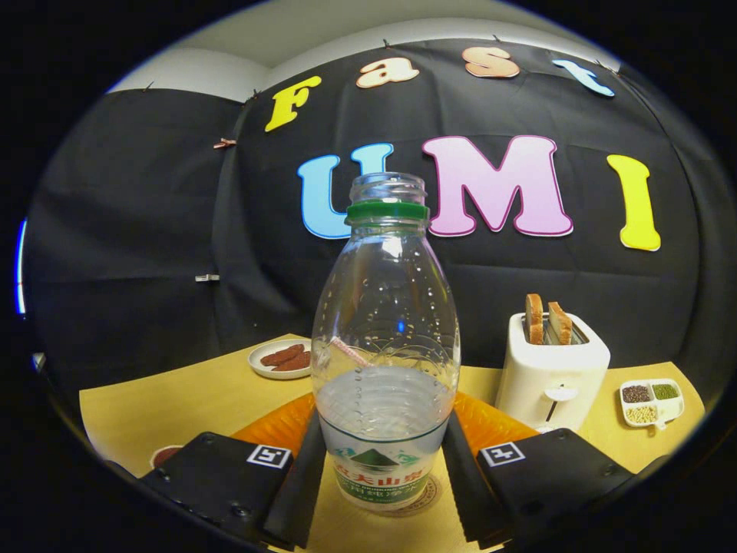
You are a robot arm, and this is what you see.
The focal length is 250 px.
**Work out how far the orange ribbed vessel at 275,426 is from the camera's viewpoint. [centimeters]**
9.1

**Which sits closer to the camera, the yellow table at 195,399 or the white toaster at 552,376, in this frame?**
white toaster

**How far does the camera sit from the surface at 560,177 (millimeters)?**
406

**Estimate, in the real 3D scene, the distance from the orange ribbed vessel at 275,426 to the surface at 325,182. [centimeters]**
73.8

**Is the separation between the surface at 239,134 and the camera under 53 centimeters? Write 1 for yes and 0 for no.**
0

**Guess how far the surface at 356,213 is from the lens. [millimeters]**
94

